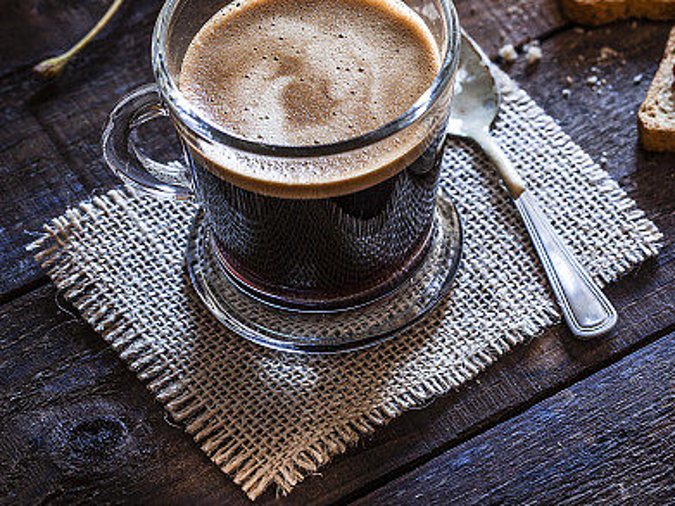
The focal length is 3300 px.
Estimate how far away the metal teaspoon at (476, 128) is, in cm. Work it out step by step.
Edges: (460, 43), (607, 332)
Real size parallel to the image plane ≈ 11.4 cm
Size in the image = √((607 − 460)² + (332 − 43)²) = 324 px
Depth = focal length × real size / size in the image = 3300 × 11.4 / 324 = 116.1 cm
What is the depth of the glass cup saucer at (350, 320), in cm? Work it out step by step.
Edges: (184, 266), (464, 245)
Real size parallel to the image plane ≈ 9.7 cm
Size in the image = √((464 − 184)² + (266 − 245)²) = 281 px
Depth = focal length × real size / size in the image = 3300 × 9.7 / 281 = 113.9 cm
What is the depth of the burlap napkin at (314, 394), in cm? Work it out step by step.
Edges: (138, 376), (556, 121)
Real size parallel to the image plane ≈ 16.9 cm
Size in the image = √((556 − 138)² + (376 − 121)²) = 490 px
Depth = focal length × real size / size in the image = 3300 × 16.9 / 490 = 113.8 cm
